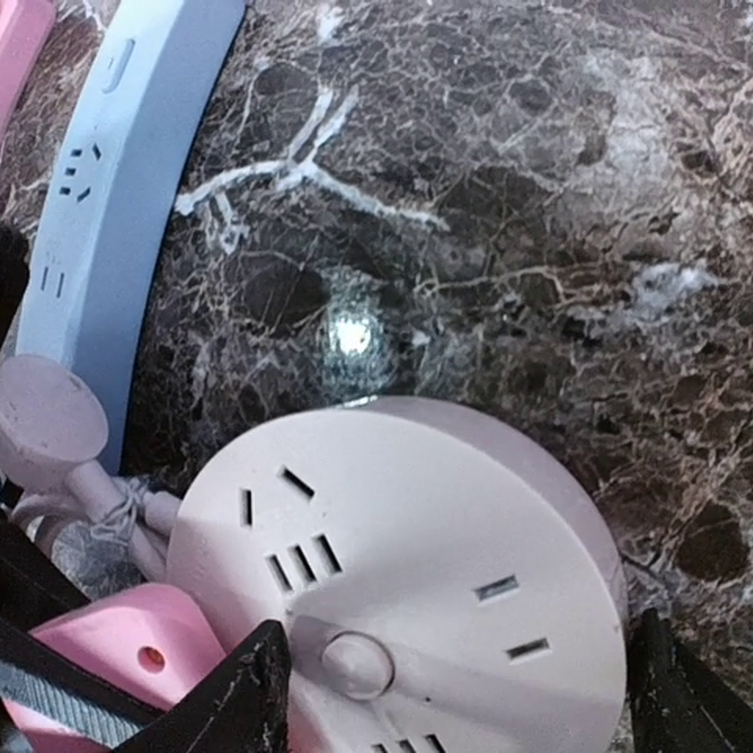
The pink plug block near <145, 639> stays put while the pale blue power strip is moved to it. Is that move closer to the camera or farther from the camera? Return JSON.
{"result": "closer"}
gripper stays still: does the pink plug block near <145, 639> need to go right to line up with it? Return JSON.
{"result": true}
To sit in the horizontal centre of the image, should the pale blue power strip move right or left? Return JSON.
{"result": "right"}
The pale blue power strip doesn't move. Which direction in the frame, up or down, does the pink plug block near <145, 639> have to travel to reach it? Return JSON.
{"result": "up"}
